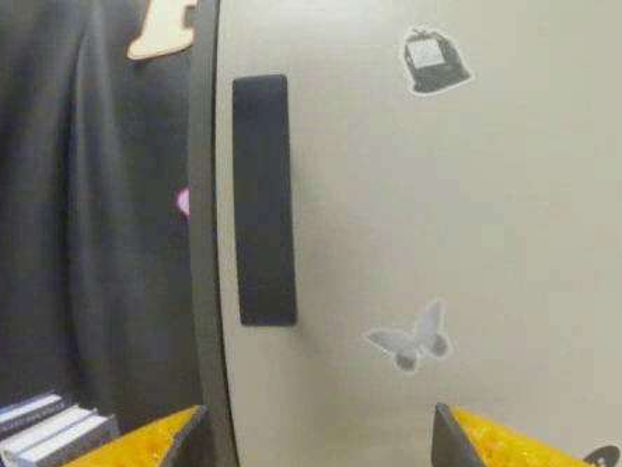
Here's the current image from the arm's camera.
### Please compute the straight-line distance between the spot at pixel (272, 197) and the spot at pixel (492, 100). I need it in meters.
Somewhere around 0.137 metres.

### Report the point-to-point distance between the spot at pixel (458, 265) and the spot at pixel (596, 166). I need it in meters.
About 0.107 metres, straight-line.

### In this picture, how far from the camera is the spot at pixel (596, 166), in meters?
About 0.226 metres from the camera.

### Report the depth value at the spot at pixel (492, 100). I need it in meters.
It's 0.232 metres away.

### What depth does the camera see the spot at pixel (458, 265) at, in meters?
Estimated at 0.237 metres.

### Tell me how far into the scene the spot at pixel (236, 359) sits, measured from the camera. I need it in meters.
Maybe 0.256 metres.

